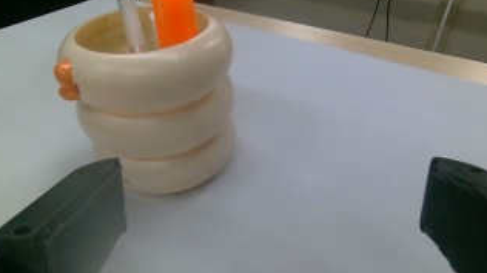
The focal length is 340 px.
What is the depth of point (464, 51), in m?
1.303
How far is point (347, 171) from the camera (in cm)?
23.8
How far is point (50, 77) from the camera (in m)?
0.357
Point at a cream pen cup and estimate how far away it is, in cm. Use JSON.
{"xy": [153, 96], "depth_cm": 17.2}
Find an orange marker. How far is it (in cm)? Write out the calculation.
Pixel: (176, 22)
Edge pixels: (154, 17), (195, 10)
Size in pixels = sqrt((195 - 154)**2 + (17 - 10)**2) = 42 px
Physical size ~ 2.4 cm
Depth = focal length * physical size / size in pixels = 340 * 2.4 / 42 = 19.4 cm
